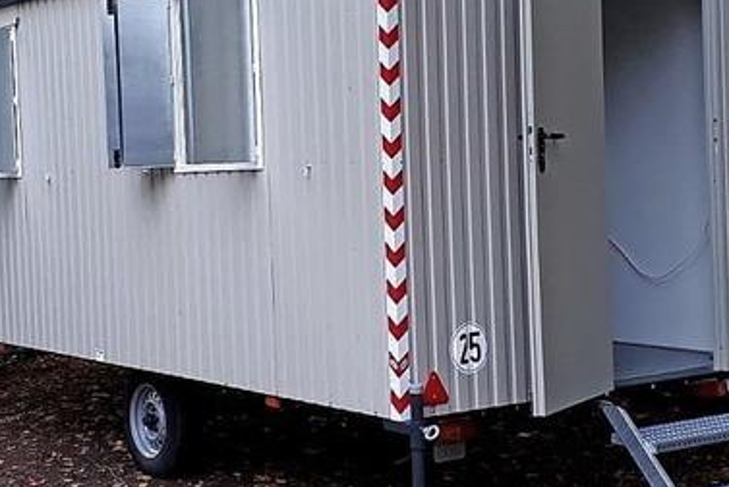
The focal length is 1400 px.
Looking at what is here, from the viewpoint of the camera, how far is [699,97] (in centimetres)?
713

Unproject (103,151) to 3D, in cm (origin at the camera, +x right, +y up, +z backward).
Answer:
(-147, 52, -776)

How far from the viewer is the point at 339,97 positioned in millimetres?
5983

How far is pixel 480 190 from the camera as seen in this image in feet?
19.6

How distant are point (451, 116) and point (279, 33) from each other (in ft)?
3.25

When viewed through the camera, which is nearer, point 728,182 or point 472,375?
point 472,375

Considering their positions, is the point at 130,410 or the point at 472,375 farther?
the point at 130,410

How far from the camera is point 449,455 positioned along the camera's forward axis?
6.03 m

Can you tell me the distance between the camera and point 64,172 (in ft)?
26.9

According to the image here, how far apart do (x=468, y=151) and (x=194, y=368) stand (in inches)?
80.7

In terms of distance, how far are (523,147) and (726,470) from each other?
2.51 meters

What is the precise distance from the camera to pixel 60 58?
8.11 metres

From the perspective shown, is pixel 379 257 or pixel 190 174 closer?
pixel 379 257

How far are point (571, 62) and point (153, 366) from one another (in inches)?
111

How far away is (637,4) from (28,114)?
12.2 feet

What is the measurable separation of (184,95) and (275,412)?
323 centimetres

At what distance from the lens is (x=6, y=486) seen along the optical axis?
315 inches

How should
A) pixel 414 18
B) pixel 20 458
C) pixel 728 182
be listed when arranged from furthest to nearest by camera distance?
pixel 20 458
pixel 728 182
pixel 414 18

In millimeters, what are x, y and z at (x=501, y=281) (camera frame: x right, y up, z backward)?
(588, -162, -6065)

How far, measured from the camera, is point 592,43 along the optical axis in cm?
626

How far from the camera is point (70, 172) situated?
8.12 m

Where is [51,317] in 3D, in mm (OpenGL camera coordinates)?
(-1916, -457, -8448)

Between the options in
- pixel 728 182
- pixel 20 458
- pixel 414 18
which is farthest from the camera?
pixel 20 458
